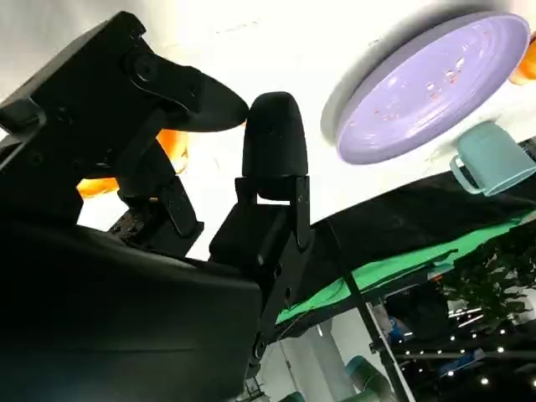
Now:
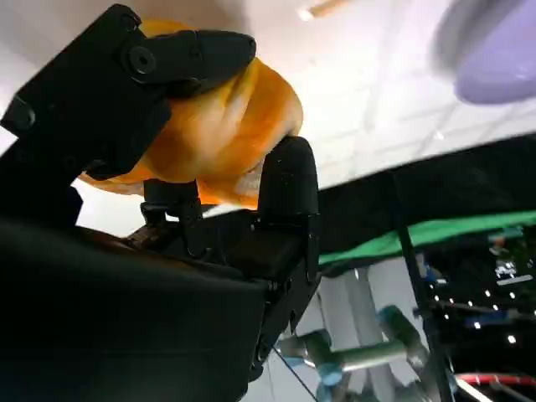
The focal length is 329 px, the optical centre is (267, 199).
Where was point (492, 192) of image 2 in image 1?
[411, 229]
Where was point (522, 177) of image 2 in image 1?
[430, 214]
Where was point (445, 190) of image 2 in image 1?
[375, 233]
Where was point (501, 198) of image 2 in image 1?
[419, 233]
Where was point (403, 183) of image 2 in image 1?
[341, 233]
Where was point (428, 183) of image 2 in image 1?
[361, 230]
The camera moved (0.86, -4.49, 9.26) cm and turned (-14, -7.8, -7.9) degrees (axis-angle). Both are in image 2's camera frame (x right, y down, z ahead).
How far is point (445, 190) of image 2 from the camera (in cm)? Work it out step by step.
Match in image 1: (375, 233)
Lens distortion: small
With the camera's turn undone = (375, 233) rotated by (14, 7.8, 7.9) degrees = (427, 171)
Parallax in y = 171 - 190 = -19 px
Pixels from centre = 171 - 199 = -28 px
Depth = (focal length * move down - pixels from centre * move ahead) / parallax = (329 * (-4.49) - (-28) * 9.26) / (-19) = (-1477.21 - (-259.28)) / (-19) = -1217.93 / (-19) = 64.1 cm
